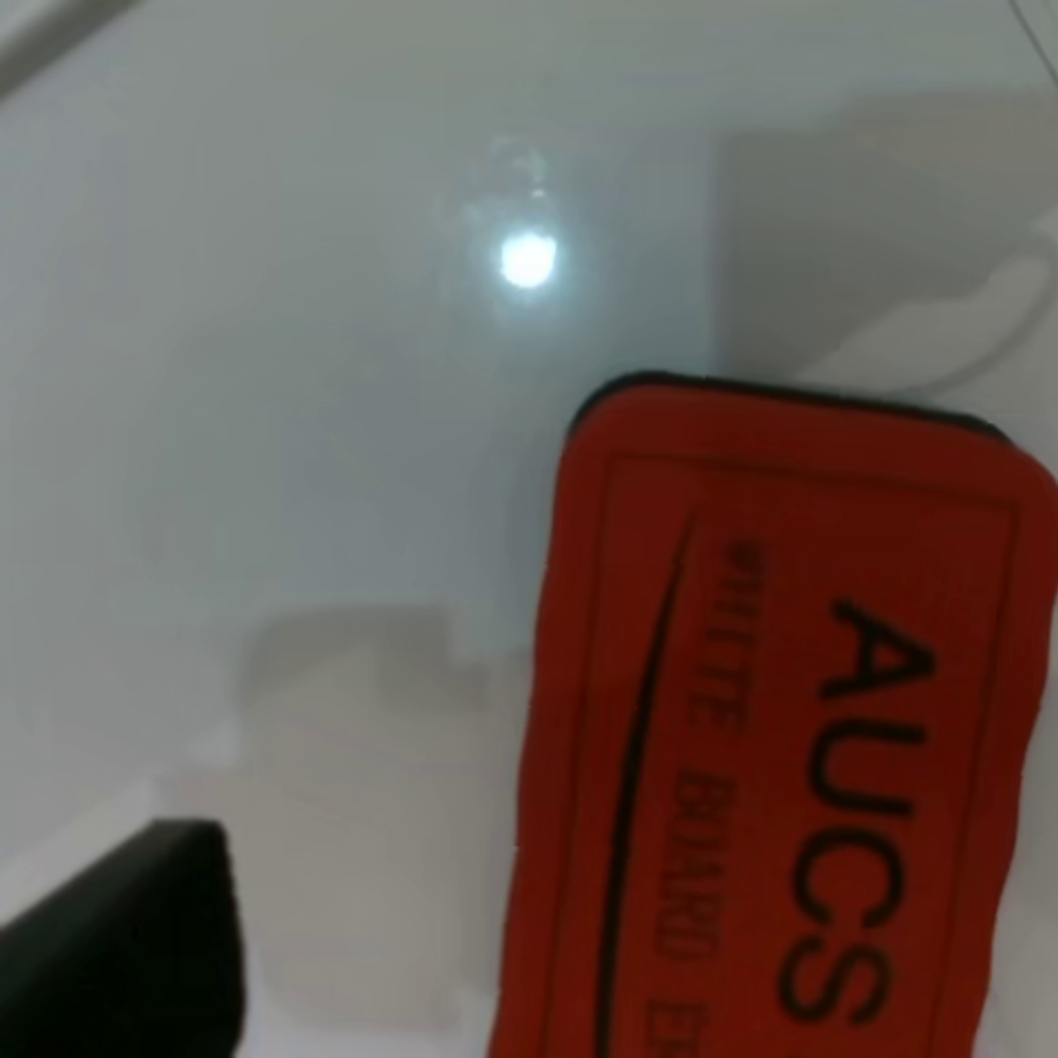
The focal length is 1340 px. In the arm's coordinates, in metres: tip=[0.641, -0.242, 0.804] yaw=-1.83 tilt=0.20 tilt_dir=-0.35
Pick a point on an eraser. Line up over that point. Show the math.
Eraser: at (772, 750)
Where the gripper would land: (715, 722)
Offset right in the picture ≈ 0.007 m
Offset up in the picture ≈ -0.003 m
Picture right, in the arm's axes = (cos(yaw), sin(yaw)) = (cos(-1.83), sin(-1.83)) = (-0.256, -0.967)
Picture up, in the arm's axes = (-sin(yaw), cos(yaw)) = (0.967, -0.256)
Move = offset right × picture right + offset up × picture up = 0.007 × (-0.256, -0.967) + (-0.003) × (0.967, -0.256) = (-0.005, -0.006) m
Goal = tip + move = (0.641, -0.242) + (-0.005, -0.006) = (0.636, -0.248) m
Length of the move = √((-0.005)² + (-0.006)²) = 0.008 m
Lined up before the move (within 0.02 m)? 0.008 < 0.02, so yes
